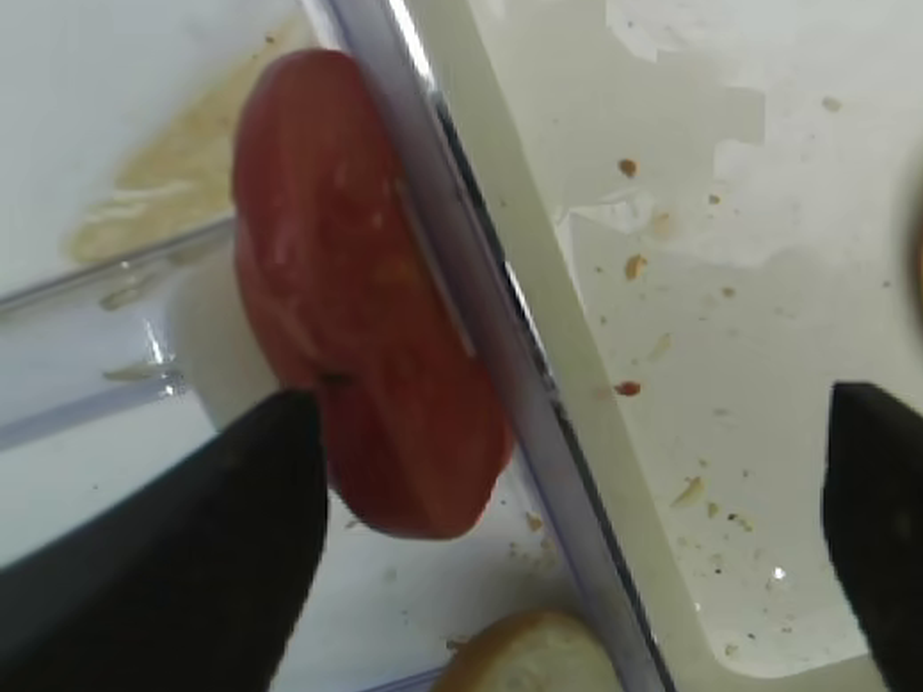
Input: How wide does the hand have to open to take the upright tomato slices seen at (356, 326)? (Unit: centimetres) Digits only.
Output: 3.2
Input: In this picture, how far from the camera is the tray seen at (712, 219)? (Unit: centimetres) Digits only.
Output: 19.5
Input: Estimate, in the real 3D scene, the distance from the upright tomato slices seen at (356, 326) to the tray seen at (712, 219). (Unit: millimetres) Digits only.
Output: 88
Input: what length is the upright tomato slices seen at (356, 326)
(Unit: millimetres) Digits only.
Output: 87
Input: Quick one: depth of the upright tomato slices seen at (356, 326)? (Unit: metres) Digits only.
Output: 0.140
